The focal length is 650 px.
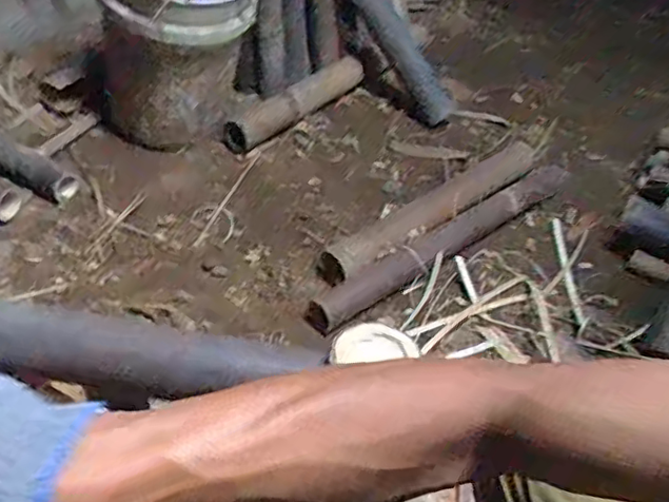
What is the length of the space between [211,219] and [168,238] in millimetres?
88

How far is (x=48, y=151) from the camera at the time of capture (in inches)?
55.26

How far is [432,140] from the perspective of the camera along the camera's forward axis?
5.056 ft

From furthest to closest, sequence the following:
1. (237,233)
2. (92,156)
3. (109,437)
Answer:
(92,156) → (237,233) → (109,437)

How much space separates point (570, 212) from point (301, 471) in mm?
1252

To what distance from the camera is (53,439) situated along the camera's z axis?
0.994ft

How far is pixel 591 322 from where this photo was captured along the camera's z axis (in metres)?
1.17

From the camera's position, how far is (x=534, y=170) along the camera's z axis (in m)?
1.48

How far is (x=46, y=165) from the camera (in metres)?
1.29

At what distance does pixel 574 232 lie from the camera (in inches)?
54.12

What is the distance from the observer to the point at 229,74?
1.38m

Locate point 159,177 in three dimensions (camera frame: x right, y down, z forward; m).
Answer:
(-0.383, -0.160, 1.430)

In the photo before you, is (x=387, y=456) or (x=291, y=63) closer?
(x=387, y=456)

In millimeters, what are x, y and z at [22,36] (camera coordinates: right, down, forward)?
(-737, -507, 1545)

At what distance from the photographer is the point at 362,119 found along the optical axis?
1529mm

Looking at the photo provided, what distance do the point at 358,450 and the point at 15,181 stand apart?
3.829 feet

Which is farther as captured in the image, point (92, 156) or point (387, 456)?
point (92, 156)

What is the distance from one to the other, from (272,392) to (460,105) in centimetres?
157.1

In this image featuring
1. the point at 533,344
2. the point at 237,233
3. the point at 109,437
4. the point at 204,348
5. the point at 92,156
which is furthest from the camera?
the point at 92,156

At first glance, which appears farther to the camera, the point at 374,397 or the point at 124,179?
the point at 124,179

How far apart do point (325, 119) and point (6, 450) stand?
4.327 feet

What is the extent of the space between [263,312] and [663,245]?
2.714ft

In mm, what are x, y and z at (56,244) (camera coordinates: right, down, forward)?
(-508, -13, 1194)
